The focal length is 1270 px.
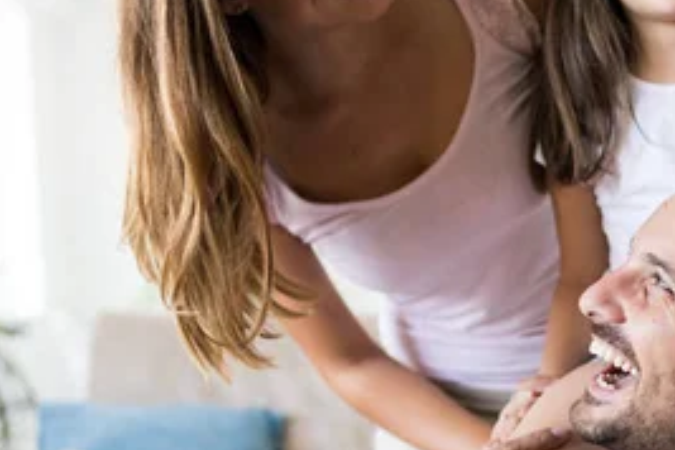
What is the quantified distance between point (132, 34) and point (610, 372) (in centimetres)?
60

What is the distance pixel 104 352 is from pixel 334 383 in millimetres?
1314

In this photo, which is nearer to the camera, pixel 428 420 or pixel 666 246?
pixel 666 246

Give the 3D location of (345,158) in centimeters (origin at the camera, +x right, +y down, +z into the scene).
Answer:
(1, -8, 148)

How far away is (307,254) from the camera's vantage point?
61.8 inches

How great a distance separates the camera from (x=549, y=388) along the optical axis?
4.03ft

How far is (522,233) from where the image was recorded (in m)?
1.51

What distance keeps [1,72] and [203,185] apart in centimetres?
498

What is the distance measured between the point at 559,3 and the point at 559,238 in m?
0.27

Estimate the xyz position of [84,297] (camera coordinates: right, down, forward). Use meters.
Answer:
(-1.34, 0.38, 6.64)

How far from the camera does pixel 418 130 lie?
4.77ft

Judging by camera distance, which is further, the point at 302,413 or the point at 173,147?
the point at 302,413

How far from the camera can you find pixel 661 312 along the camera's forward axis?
1.11 metres

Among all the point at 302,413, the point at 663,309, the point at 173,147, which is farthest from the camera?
the point at 302,413

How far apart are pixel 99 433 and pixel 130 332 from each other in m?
0.32

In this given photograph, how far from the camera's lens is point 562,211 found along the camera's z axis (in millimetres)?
1420

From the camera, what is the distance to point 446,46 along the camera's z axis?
4.81 ft

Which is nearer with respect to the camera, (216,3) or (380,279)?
(216,3)

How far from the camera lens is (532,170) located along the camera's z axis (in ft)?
4.85

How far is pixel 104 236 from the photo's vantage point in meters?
6.64

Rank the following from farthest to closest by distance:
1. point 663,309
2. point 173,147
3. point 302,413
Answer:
1. point 302,413
2. point 173,147
3. point 663,309

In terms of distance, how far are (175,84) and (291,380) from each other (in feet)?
5.05

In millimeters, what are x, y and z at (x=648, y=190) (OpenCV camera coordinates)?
(333, -36, 1368)
